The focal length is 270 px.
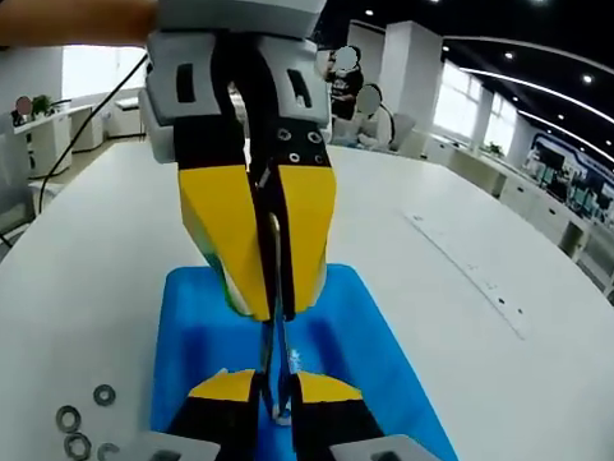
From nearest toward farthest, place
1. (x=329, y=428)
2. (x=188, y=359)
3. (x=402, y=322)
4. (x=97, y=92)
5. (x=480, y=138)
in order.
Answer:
(x=329, y=428), (x=188, y=359), (x=402, y=322), (x=97, y=92), (x=480, y=138)

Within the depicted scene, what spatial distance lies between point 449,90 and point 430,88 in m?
1.104

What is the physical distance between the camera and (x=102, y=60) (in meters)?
2.780

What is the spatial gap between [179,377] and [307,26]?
7.76 inches

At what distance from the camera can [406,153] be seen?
370.6cm

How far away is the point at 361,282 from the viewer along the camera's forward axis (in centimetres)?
17.0

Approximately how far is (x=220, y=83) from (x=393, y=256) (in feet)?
0.901

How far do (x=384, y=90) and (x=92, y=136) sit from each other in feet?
14.868

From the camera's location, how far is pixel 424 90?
11.937 ft

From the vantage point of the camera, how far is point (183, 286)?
0.473ft

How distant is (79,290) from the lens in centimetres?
16.9

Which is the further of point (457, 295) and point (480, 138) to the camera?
point (480, 138)

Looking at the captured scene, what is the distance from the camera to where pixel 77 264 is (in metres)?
0.193

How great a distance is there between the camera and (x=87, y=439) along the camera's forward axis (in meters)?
0.076

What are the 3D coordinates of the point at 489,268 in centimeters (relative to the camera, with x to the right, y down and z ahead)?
(27.6, 5.0, 33.6)

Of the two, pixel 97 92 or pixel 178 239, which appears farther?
pixel 97 92

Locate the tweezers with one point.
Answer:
[278, 367]

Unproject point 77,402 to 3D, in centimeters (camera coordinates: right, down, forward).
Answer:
(-13.7, 10.3, 9.2)
